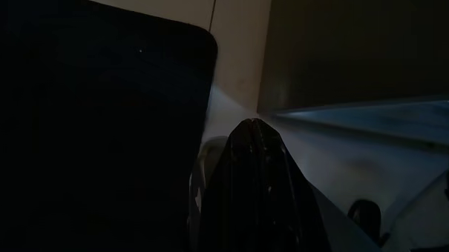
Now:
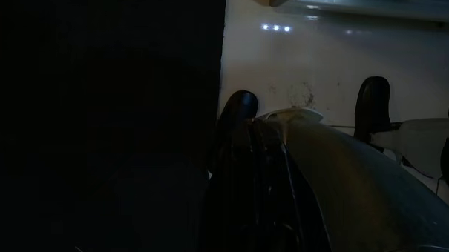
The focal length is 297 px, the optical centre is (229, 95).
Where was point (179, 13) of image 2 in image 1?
[151, 112]
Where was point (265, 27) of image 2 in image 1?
hidden
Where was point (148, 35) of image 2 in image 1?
[108, 135]
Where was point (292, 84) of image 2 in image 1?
hidden
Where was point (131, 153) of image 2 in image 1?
out of view
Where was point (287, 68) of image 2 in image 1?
hidden
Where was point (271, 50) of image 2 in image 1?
hidden
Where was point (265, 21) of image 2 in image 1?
hidden
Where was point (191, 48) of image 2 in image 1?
[159, 154]
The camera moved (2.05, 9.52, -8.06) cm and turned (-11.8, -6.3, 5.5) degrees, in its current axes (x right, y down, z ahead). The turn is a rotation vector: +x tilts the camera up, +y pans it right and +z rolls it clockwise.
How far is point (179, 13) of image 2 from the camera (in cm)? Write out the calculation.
Match in image 1: (151, 112)
Lens distortion: small
Corrected for the turn = (151, 112) rotated by (11.8, 6.3, -5.5) degrees = (184, 57)
Disparity in y = 57 - 13 = 44 px
Pixels from centre = 57 - 95 = -38 px
Depth = (focal length * move down - pixels from centre * move ahead) / disparity = (297 * 9.52 - (-38) * (-8.06)) / 44 = (2827.44 - 306.28) / 44 = 2521.16 / 44 = 57.3 cm
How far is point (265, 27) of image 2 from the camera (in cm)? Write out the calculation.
Match in image 1: hidden, so can't triangulate
Estimated depth ~ 59.8 cm
